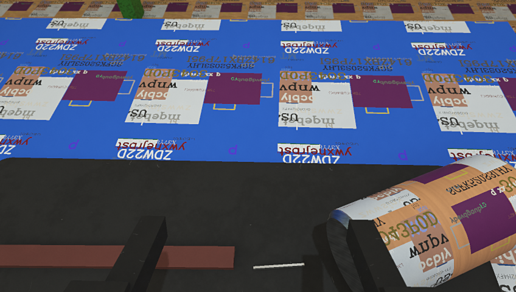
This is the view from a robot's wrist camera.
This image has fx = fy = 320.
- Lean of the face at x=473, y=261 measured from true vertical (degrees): 22
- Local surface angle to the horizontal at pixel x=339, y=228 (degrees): 90
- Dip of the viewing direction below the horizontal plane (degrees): 54
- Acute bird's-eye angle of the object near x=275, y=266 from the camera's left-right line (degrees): 3
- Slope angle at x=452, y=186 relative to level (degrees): 19
